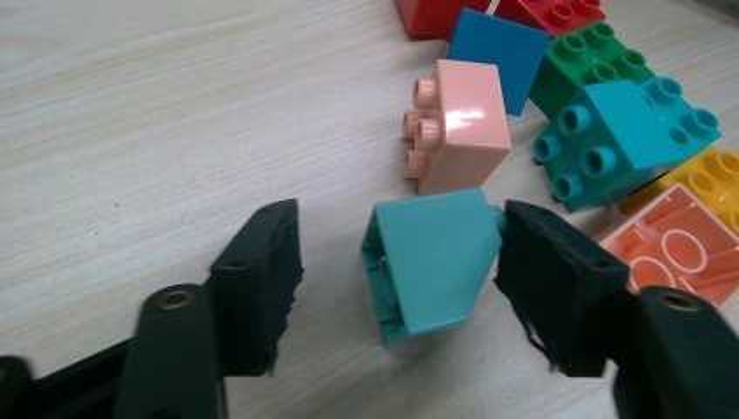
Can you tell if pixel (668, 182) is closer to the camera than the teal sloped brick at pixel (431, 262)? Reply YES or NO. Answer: NO
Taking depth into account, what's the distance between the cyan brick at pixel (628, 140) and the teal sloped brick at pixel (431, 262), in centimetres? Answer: Looks like 7.7 cm.
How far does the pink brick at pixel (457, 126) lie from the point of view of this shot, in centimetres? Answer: Approximately 10.5 cm.
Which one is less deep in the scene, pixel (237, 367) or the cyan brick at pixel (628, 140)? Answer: That would be pixel (237, 367).
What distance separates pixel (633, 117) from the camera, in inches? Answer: About 4.5 in from the camera.
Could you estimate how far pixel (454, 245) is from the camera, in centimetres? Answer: Roughly 8.1 cm.
